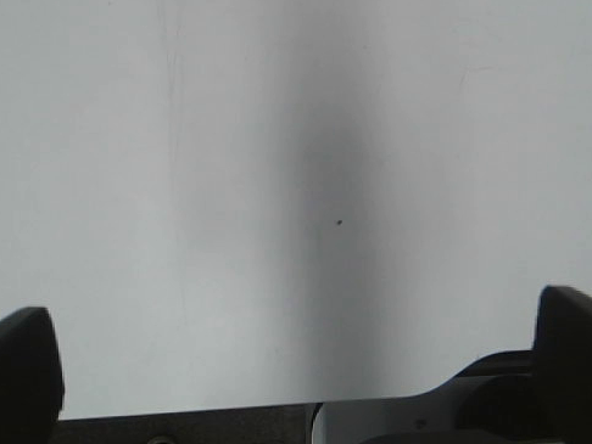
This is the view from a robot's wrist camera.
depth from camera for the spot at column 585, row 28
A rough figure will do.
Roughly 36 centimetres.
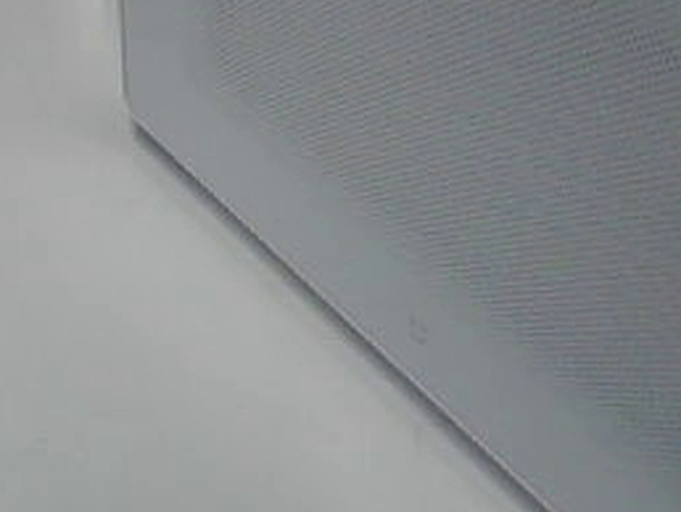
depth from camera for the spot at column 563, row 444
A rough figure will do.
Roughly 40 centimetres.
